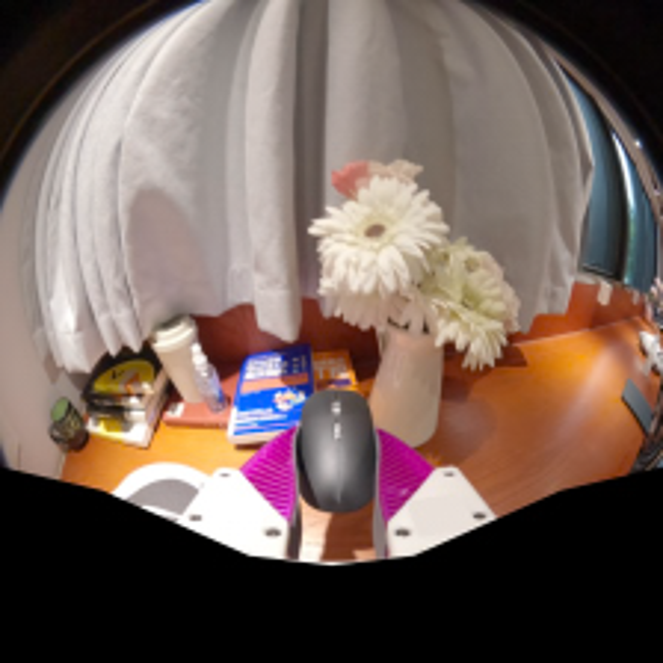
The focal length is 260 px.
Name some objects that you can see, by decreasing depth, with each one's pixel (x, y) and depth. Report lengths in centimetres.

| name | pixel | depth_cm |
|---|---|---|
| orange book | [332, 368] | 50.2 |
| blue book | [270, 395] | 42.4 |
| orange book | [179, 412] | 41.5 |
| clear plastic bottle | [208, 386] | 38.7 |
| white paper cup | [173, 341] | 35.6 |
| white vase | [406, 389] | 33.8 |
| pink flower | [350, 179] | 23.2 |
| white flower | [466, 303] | 22.6 |
| white flower | [377, 244] | 19.6 |

